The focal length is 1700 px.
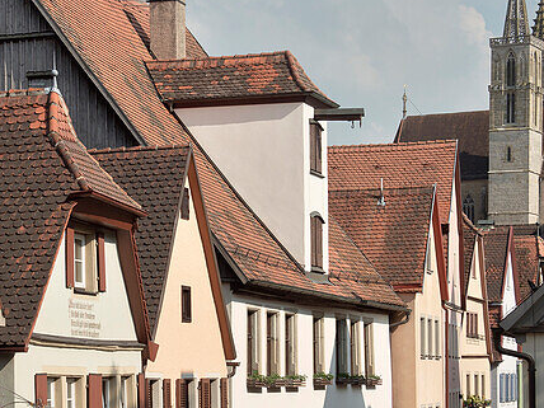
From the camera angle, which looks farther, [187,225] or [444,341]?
[444,341]

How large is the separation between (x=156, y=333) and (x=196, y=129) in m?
9.64

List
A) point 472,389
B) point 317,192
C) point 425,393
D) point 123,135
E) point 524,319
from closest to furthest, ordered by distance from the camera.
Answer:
1. point 524,319
2. point 123,135
3. point 317,192
4. point 425,393
5. point 472,389

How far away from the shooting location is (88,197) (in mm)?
22311

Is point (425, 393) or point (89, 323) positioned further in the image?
point (425, 393)

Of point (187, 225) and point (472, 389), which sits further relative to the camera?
point (472, 389)

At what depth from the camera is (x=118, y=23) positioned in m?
35.1

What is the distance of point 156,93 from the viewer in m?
34.0

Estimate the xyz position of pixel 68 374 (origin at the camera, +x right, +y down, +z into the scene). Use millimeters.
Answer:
(-2711, 2272, 22522)

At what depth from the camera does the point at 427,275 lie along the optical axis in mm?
43162

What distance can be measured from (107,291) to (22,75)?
7.84 meters

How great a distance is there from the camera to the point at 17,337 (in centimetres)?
2095

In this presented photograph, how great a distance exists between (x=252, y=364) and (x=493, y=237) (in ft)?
111

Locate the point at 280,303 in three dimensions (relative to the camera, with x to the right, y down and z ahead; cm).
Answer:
(15, 191, 3287)

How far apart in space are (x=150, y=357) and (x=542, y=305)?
229 inches

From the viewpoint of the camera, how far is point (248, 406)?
101 ft

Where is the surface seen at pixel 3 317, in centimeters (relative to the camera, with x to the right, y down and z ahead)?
(-334, 141, 2099)

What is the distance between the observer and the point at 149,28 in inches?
1440

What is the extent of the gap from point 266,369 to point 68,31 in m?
7.30

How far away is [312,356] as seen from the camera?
35.0 metres

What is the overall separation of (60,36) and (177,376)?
23.4ft

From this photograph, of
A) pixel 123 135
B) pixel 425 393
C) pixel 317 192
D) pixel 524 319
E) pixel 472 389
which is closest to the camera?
pixel 524 319

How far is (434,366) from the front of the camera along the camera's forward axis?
45.1 meters
